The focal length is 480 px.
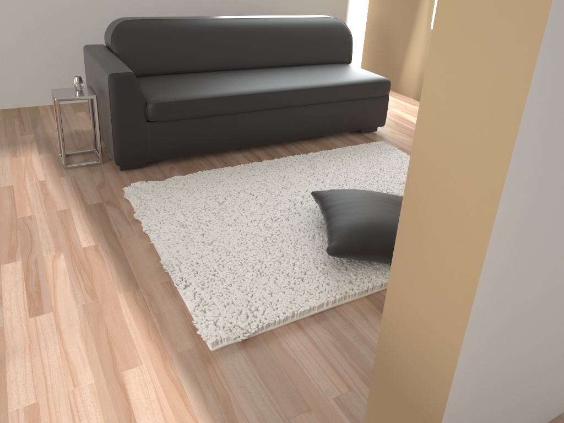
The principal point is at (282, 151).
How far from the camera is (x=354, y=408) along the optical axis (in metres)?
1.59

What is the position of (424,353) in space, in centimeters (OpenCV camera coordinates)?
(36, 50, 121)

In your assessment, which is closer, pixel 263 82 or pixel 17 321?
pixel 17 321

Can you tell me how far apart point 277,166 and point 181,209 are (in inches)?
32.6

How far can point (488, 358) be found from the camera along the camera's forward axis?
1191 mm

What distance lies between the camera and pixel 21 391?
5.17 ft

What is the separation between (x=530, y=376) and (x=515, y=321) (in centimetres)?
31

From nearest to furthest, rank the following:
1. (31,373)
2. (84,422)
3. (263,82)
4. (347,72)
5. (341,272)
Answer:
(84,422) < (31,373) < (341,272) < (263,82) < (347,72)

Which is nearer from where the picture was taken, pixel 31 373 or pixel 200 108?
pixel 31 373

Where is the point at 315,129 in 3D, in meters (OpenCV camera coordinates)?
(0.26, -0.17, 3.72)

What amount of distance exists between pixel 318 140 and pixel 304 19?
3.67 feet

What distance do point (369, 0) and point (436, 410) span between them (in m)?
4.94

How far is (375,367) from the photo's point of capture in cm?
140

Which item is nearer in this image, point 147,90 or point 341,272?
point 341,272

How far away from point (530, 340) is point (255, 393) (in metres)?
0.88

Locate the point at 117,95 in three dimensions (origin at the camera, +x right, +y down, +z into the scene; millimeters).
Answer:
(-978, -333, 2883)

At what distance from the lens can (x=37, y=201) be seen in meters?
2.70

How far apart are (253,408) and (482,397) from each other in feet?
2.35

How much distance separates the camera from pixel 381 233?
2242 millimetres

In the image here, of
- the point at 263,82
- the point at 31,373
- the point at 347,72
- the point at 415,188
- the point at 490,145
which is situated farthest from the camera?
the point at 347,72

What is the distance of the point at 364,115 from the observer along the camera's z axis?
3919 millimetres

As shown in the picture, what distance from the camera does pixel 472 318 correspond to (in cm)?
108

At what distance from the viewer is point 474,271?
1037 mm
